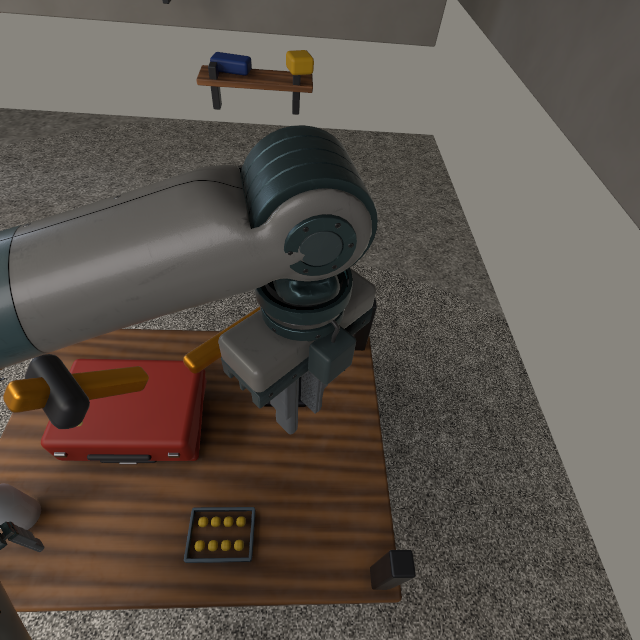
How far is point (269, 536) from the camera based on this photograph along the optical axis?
1.04 metres

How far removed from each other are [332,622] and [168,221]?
6.031 feet

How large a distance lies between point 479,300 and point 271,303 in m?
2.67

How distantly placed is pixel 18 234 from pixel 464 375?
2.36 metres

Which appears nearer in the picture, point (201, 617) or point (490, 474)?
point (201, 617)

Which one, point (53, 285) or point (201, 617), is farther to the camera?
point (201, 617)

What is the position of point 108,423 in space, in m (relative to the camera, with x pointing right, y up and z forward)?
(-0.539, -0.264, 1.033)

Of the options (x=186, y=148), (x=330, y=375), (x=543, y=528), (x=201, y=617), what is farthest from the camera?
(x=186, y=148)

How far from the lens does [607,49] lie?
56.28 inches

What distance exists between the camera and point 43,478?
1.08 m

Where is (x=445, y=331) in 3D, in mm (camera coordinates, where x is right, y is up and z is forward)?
(779, -71, 2515)

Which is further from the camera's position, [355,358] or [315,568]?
[355,358]

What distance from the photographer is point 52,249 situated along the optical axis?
206 millimetres

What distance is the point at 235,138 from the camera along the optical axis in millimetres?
3756

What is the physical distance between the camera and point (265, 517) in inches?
41.98

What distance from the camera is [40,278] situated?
0.21 metres

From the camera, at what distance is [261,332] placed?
29.5 centimetres

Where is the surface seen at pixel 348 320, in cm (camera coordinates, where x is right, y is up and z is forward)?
(2.3, 0.0, 32.8)

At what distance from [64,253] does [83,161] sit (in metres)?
3.85

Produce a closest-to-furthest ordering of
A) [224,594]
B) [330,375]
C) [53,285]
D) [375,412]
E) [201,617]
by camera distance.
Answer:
[53,285], [330,375], [224,594], [375,412], [201,617]

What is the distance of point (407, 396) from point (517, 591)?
949 millimetres

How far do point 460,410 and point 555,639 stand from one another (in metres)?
0.98

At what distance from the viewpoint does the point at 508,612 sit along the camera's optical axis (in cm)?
163.4
